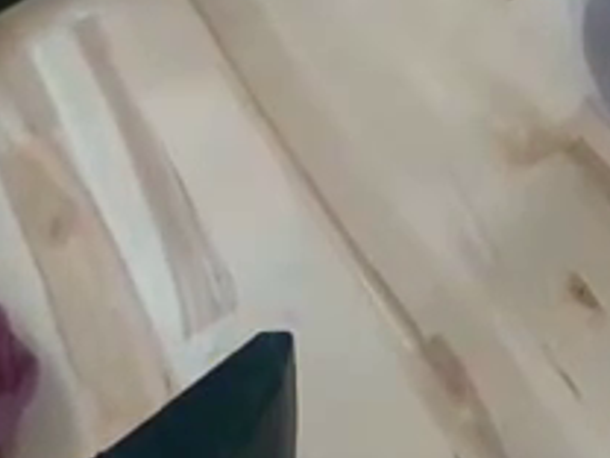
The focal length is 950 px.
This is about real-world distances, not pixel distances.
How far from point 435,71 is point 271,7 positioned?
4.46 inches

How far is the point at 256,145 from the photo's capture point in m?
0.50

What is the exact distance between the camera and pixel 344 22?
20.81 inches

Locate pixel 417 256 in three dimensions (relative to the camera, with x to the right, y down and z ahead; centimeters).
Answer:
(5.3, 1.3, 44.0)

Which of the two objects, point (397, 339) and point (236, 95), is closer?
point (397, 339)

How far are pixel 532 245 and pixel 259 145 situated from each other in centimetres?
15.5

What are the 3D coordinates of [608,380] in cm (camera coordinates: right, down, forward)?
(12.5, 6.2, 38.3)

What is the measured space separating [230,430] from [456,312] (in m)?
0.35

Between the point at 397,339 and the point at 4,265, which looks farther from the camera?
the point at 4,265

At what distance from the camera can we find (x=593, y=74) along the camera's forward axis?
0.44m

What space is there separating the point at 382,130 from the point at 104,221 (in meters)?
0.15

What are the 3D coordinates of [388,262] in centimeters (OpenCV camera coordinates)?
(4.0, 1.5, 44.3)

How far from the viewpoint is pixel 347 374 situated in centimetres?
42.0

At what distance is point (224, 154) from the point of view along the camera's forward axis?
0.50 meters

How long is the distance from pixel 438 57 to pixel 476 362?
0.568 feet

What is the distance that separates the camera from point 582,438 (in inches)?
14.76

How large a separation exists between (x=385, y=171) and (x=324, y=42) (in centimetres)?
9.7

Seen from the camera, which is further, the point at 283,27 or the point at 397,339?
the point at 283,27

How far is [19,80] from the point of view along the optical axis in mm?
577

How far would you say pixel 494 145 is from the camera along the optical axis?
1.504 feet

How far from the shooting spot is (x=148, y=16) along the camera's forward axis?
575mm
